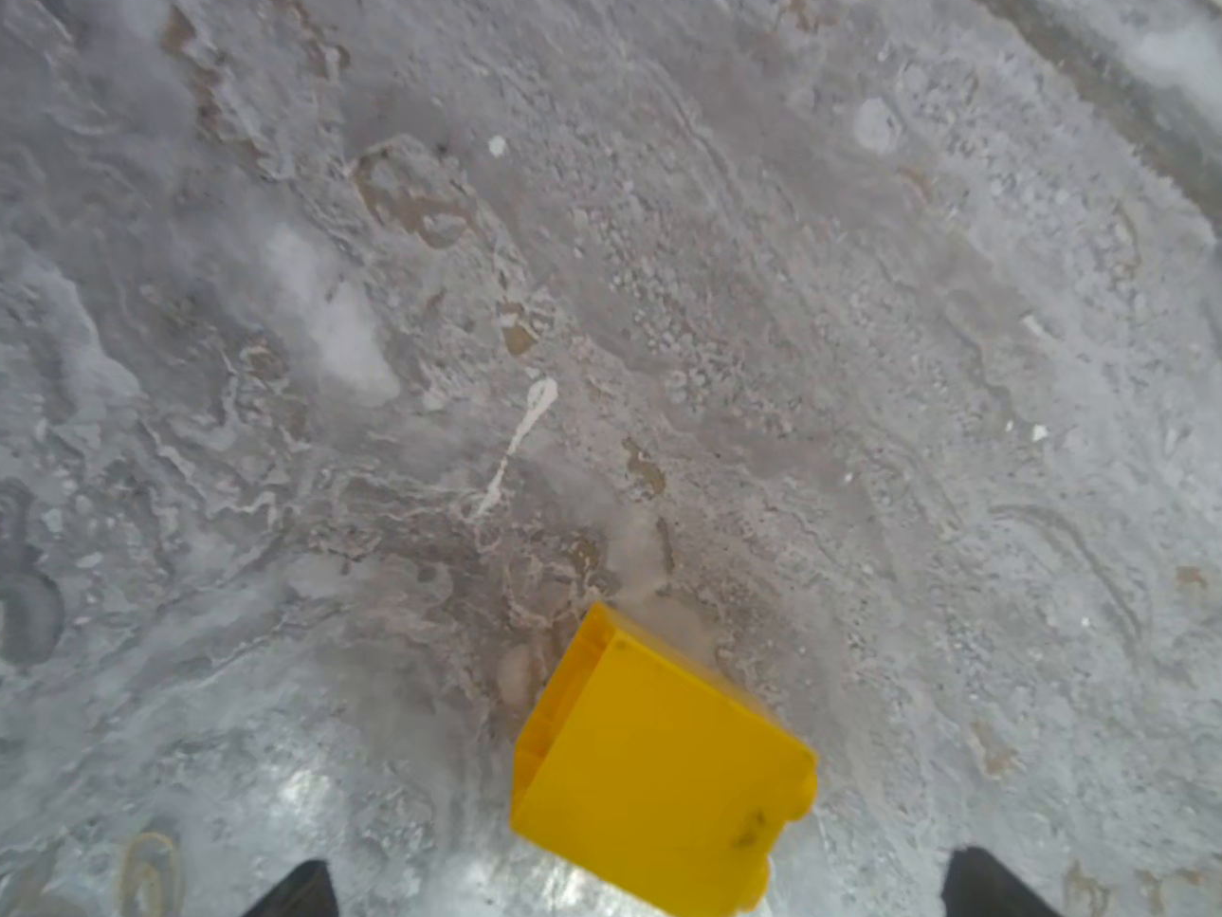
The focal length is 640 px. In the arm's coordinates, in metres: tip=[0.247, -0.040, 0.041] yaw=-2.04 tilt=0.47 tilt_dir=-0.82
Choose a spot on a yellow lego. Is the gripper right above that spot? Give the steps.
Yellow lego: pixel (661, 783)
Going straight down, the gripper lands at: (630, 884)
Offset right in the picture ≈ 0.005 m
Offset up in the picture ≈ 0.015 m
Picture right, in the arm's axes = (cos(yaw), sin(yaw)) = (cos(-2.04), sin(-2.04)) = (-0.452, -0.892)
Picture up, in the arm's axes = (-sin(yaw), cos(yaw)) = (0.892, -0.452)
Move = offset right · picture right + offset up · picture up = 0.005 · (-0.452, -0.892) + 0.015 · (0.892, -0.452) = (0.011, -0.011) m
Goal = tip + move = (0.247, -0.040) + (0.011, -0.011) = (0.258, -0.051) m
Length of the move = √(0.011² + (-0.011)²) = 0.016 m
Lined up (within 0.02 m)? 0.016 < 0.02, so yes
